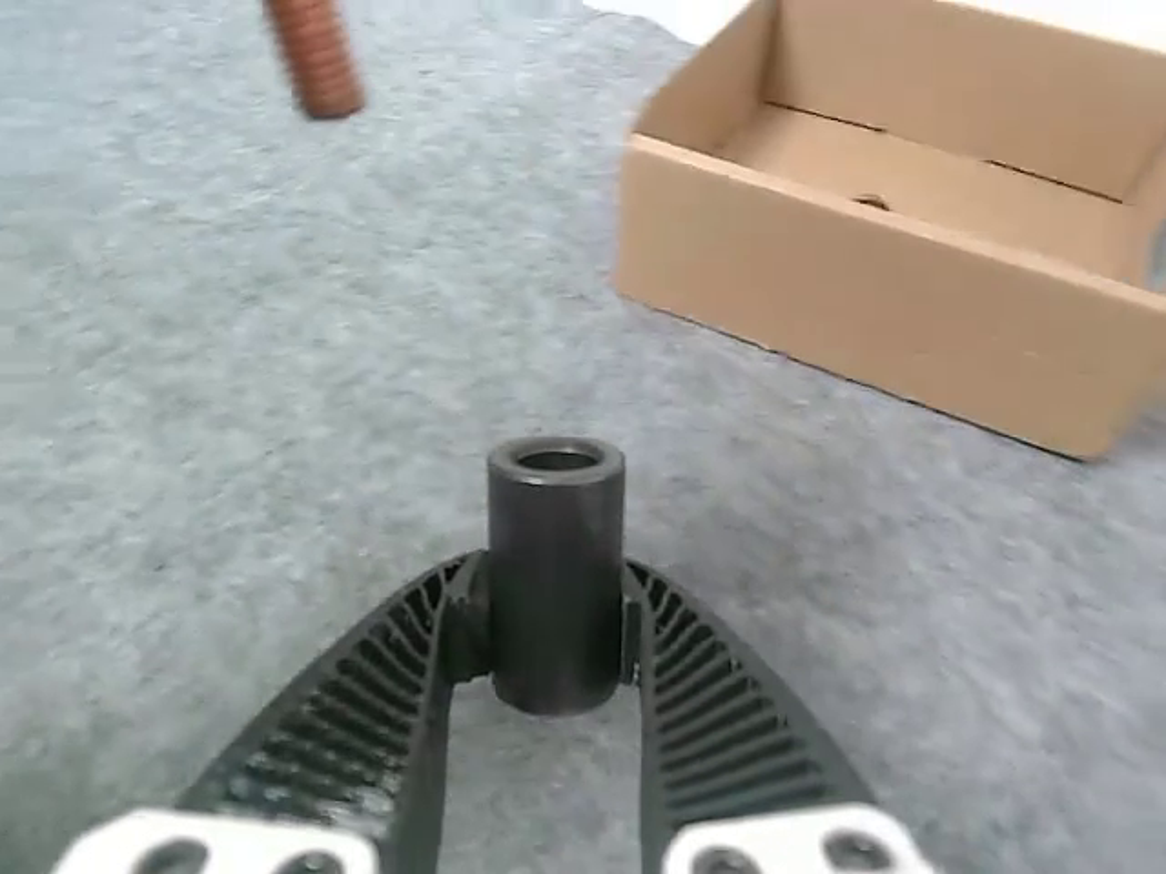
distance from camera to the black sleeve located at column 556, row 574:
4.7in
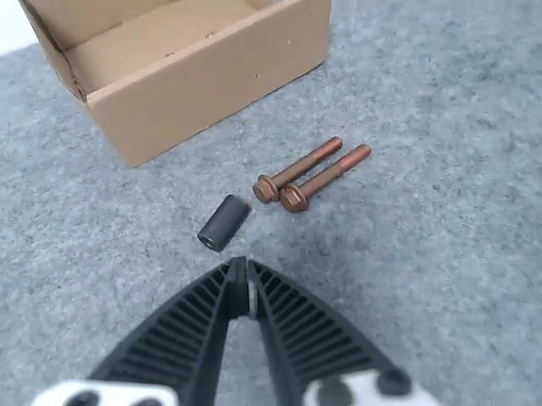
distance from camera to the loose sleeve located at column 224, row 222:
9.3in
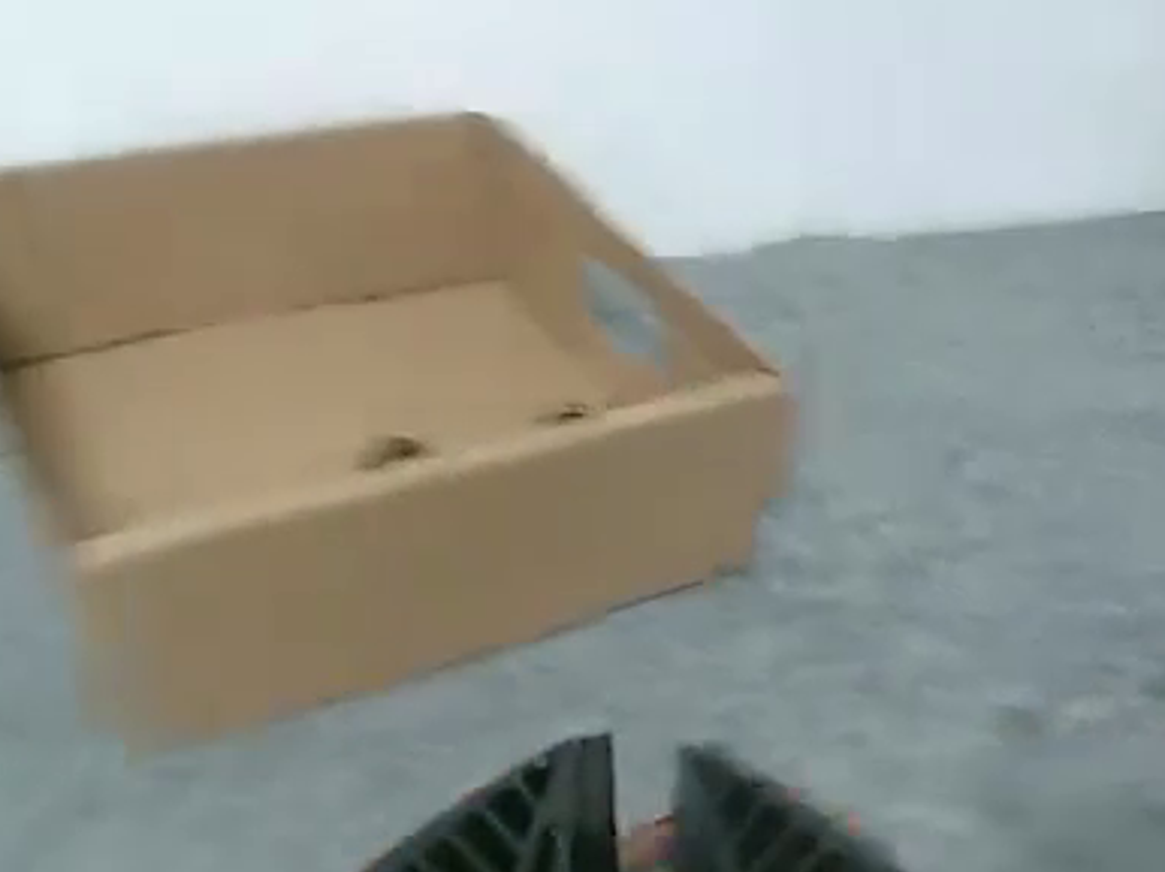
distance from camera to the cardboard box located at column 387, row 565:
13.1in
